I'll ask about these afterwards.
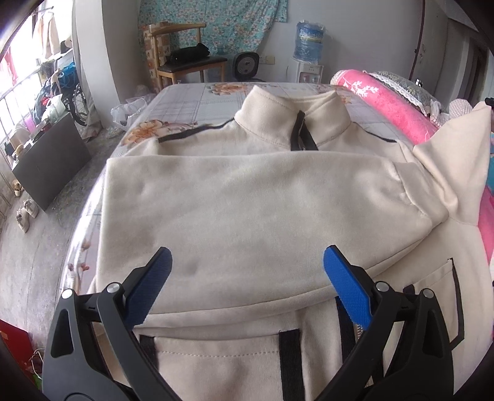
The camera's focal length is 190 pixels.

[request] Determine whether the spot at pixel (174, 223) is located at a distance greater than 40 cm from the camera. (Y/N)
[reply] N
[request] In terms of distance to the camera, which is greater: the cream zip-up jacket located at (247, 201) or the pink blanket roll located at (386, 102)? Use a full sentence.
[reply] Checking the cream zip-up jacket located at (247, 201) against the pink blanket roll located at (386, 102), the farther from the camera turns out to be the pink blanket roll.
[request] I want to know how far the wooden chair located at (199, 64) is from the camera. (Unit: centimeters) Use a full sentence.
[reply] From the viewpoint of this photo, the wooden chair located at (199, 64) is 92.5 cm away.
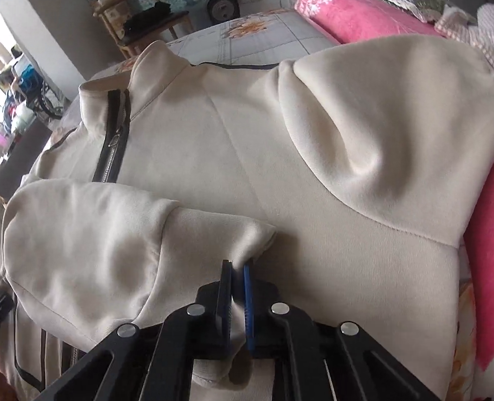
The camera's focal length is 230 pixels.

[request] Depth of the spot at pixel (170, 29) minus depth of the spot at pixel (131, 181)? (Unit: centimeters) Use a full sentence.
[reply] The depth of the spot at pixel (170, 29) exceeds that of the spot at pixel (131, 181) by 95.3 cm.
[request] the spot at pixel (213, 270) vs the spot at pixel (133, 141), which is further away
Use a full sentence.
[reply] Looking at the spot at pixel (213, 270) and the spot at pixel (133, 141), the one further back is the spot at pixel (133, 141).
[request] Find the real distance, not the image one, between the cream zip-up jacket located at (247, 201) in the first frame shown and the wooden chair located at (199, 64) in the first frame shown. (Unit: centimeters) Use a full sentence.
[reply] Measured in 3D, the distance from the cream zip-up jacket located at (247, 201) in the first frame shown to the wooden chair located at (199, 64) in the first frame shown is 114.2 cm.
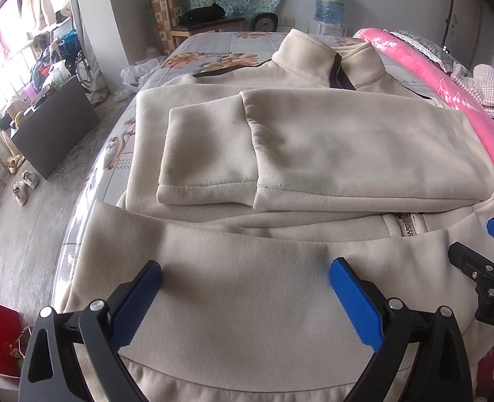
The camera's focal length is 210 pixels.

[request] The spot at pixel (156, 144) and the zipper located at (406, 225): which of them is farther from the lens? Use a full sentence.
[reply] Of the pair the spot at pixel (156, 144) and the zipper located at (406, 225), the one farther out is the spot at pixel (156, 144).
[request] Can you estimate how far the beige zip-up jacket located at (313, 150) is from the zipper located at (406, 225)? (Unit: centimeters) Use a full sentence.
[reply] A string stretched from the zipper located at (406, 225) to the beige zip-up jacket located at (313, 150) would measure 9.3 cm.
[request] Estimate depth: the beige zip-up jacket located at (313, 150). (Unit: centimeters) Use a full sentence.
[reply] The camera is separated from the beige zip-up jacket located at (313, 150) by 15.4 cm.
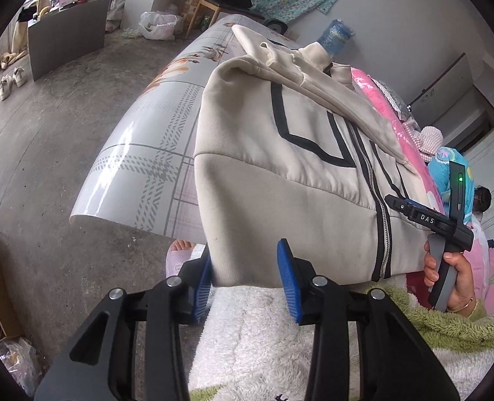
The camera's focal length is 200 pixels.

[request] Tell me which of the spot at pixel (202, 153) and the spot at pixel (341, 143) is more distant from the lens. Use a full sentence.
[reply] Comparing the spot at pixel (341, 143) and the spot at pixel (202, 153), the more distant object is the spot at pixel (341, 143).
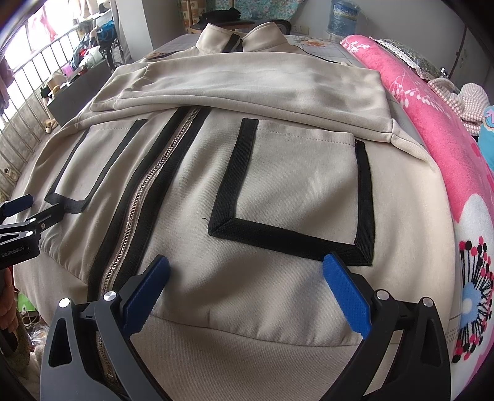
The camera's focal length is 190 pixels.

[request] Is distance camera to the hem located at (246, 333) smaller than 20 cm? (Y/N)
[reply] Y
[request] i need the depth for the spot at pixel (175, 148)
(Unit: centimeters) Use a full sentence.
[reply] Judging by eye, the spot at pixel (175, 148) is 15.6 cm from the camera.
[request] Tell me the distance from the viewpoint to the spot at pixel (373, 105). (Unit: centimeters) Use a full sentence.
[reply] The spot at pixel (373, 105) appears at a camera distance of 16.5 cm.
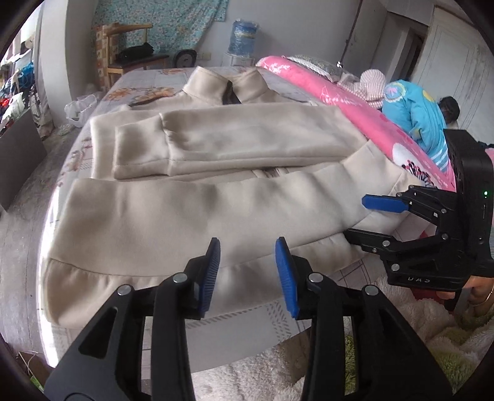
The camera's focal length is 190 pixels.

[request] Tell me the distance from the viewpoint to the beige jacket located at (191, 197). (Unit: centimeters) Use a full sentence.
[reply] Seen from the camera, the beige jacket located at (191, 197) lies at a depth of 16.5 cm.
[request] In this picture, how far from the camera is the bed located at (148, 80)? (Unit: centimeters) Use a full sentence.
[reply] Looking through the camera, the bed located at (148, 80) is about 41.7 cm away.
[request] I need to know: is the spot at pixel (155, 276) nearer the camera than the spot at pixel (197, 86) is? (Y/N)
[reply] Y
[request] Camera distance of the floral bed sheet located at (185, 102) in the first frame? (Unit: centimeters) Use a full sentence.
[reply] The floral bed sheet located at (185, 102) in the first frame appears at a camera distance of 35.6 cm.
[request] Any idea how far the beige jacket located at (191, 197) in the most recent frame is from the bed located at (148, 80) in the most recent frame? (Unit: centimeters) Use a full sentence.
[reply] The segment joining the beige jacket located at (191, 197) in the most recent frame and the bed located at (148, 80) in the most recent frame has a length of 48.7 cm.
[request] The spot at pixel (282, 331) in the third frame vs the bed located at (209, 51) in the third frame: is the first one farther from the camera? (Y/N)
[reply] N
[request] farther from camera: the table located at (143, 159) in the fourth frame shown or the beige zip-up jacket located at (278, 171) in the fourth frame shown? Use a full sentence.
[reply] Of the table located at (143, 159) in the fourth frame shown and the beige zip-up jacket located at (278, 171) in the fourth frame shown, the camera is farther from the beige zip-up jacket.
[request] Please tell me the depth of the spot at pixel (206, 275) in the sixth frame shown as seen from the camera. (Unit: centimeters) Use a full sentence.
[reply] The range from the camera to the spot at pixel (206, 275) in the sixth frame shown is 8.3 cm.
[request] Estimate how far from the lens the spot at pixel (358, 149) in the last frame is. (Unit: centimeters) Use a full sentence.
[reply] The spot at pixel (358, 149) in the last frame sits 28.3 cm from the camera.
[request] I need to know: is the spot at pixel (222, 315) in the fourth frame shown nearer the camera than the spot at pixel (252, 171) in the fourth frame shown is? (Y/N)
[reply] N
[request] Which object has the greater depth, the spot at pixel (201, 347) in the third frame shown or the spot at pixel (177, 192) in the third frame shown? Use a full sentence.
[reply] Between the spot at pixel (201, 347) in the third frame shown and the spot at pixel (177, 192) in the third frame shown, the greater distance from the camera belongs to the spot at pixel (177, 192) in the third frame shown.
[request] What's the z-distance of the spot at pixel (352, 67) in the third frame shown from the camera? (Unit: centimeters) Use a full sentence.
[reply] The estimated depth of the spot at pixel (352, 67) in the third frame shown from the camera is 22.3 cm.
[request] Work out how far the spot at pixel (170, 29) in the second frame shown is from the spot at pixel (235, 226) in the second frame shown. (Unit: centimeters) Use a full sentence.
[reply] The spot at pixel (235, 226) in the second frame shown lies at a distance from the spot at pixel (170, 29) in the second frame shown of about 163.1 cm.
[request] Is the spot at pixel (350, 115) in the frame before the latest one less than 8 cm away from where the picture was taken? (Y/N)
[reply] N
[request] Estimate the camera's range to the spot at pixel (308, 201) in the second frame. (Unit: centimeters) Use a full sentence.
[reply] The camera is separated from the spot at pixel (308, 201) in the second frame by 13.6 cm.
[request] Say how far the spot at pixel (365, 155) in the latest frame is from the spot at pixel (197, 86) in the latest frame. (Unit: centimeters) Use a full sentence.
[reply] A straight line from the spot at pixel (365, 155) in the latest frame to the spot at pixel (197, 86) in the latest frame would be 32.1 cm long.
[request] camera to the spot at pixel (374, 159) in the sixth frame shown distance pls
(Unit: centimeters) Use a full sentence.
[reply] The photo places the spot at pixel (374, 159) in the sixth frame shown at a depth of 26.1 cm.
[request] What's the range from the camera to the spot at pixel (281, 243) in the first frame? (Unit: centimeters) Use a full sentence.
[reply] The spot at pixel (281, 243) in the first frame lies at roughly 15.4 cm from the camera.
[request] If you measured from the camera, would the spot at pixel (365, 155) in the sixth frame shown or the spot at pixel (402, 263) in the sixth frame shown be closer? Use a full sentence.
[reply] For the spot at pixel (365, 155) in the sixth frame shown versus the spot at pixel (402, 263) in the sixth frame shown, closer to the camera is the spot at pixel (402, 263) in the sixth frame shown.
